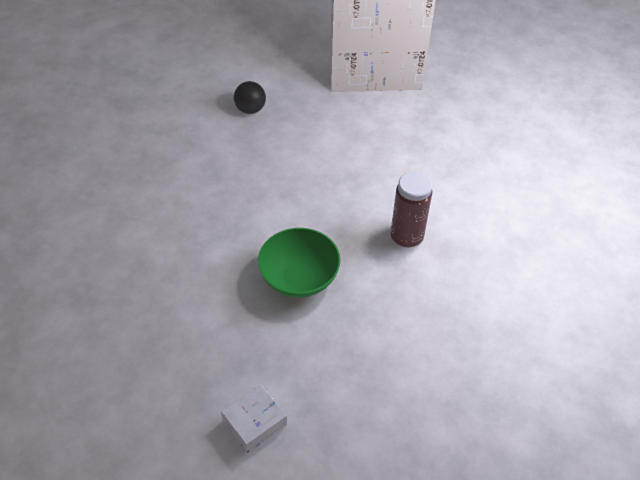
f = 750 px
Q1. camera to the bowl at pixel x=299, y=262 distance pls
A1. 1.32 meters

Q2. Tell me how far into the scene the jar at pixel x=411, y=209 sits, measured from the camera.
A2. 1.26 meters

Q3. Which would the camera see as farther away: the ball at pixel x=249, y=97 or point x=160, y=455?
A3. The ball at pixel x=249, y=97

Q4. camera to point x=443, y=14 distance pls
A4. 1.79 meters

Q5. Could you estimate how far point x=402, y=6 is from the camera?
A5. 1.45 meters

Q6. Estimate the real-world distance between the ball at pixel x=249, y=97 and the jar at pixel x=411, y=209.
A6. 0.46 meters

Q7. Compute the depth of point x=383, y=23 in camera coordinates.
A7. 1.48 meters

Q8. Could you check if point x=290, y=93 is closer to the camera than 0.68 meters?
A8. No

